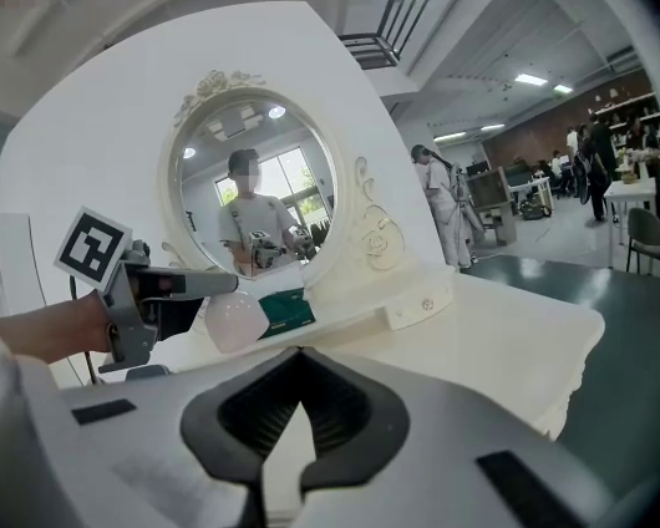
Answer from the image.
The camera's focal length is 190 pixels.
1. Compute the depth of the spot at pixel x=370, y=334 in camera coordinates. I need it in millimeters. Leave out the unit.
433
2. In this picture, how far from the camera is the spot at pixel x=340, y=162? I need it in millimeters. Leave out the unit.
434
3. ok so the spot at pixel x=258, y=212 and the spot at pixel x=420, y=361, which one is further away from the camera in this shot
spot at pixel x=258, y=212
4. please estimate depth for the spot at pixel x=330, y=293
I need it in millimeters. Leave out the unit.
488
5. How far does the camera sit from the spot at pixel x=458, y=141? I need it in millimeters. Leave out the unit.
3537
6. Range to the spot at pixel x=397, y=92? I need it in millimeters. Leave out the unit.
1765
